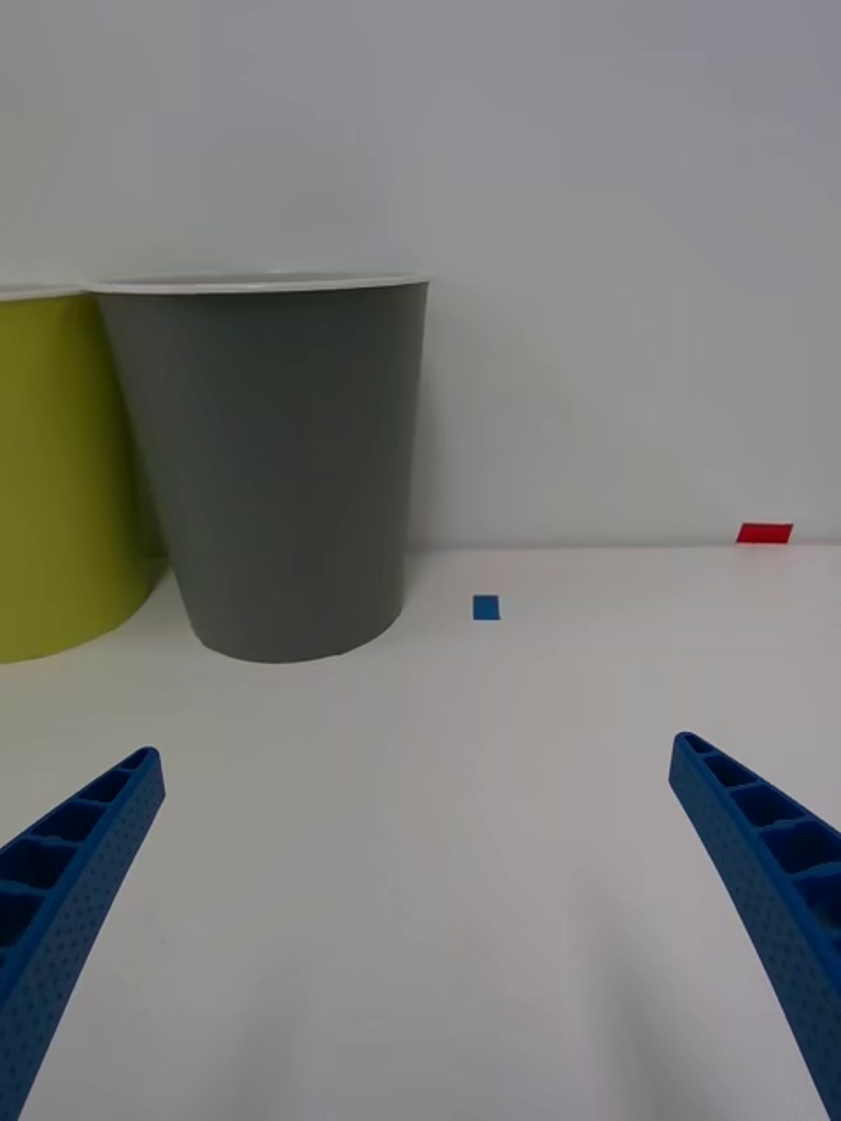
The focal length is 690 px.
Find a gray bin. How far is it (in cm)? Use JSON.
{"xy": [282, 473], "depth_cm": 38.5}
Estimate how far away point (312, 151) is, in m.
0.472
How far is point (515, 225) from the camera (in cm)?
48.9
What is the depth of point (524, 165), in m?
0.471
